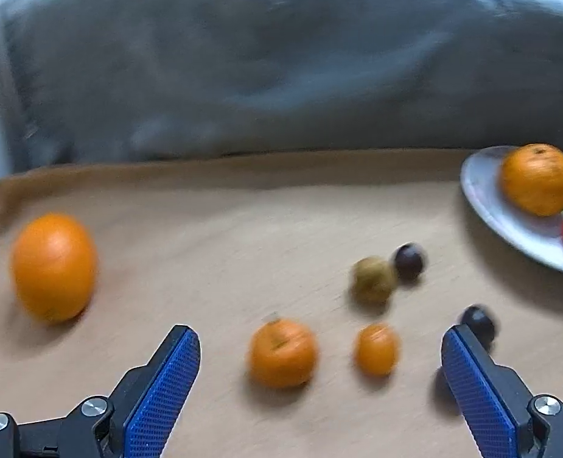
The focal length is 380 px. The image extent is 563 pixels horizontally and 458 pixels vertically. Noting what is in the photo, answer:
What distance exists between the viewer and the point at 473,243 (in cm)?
26.3

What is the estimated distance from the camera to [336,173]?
1.059 feet

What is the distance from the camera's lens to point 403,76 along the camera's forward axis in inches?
10.65

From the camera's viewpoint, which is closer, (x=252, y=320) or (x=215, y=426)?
(x=215, y=426)

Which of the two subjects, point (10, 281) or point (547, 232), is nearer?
point (10, 281)

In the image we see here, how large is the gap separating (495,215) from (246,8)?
0.833 ft

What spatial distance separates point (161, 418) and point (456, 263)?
23.0cm

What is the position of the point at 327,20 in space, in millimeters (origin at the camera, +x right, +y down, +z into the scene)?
(32, -159, 253)

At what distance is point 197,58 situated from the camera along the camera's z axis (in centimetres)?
26.6

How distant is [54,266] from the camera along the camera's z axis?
7.96 inches

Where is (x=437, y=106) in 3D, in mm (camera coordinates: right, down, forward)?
(133, -106, 290)

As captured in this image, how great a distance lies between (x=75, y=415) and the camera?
0.230 ft

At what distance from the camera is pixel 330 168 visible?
325 mm

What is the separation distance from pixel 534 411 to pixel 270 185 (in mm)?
273

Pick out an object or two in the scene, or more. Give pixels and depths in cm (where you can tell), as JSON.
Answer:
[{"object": "small greenish fruit", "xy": [374, 281], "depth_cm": 21.9}, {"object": "mandarin", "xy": [282, 352], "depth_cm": 18.0}, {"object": "flowered white plate", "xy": [518, 226]}, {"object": "small kumquat", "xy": [376, 348], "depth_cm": 18.8}]

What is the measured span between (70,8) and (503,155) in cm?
42.1

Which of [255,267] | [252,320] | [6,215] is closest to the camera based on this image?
[252,320]

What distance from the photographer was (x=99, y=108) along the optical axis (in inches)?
11.77
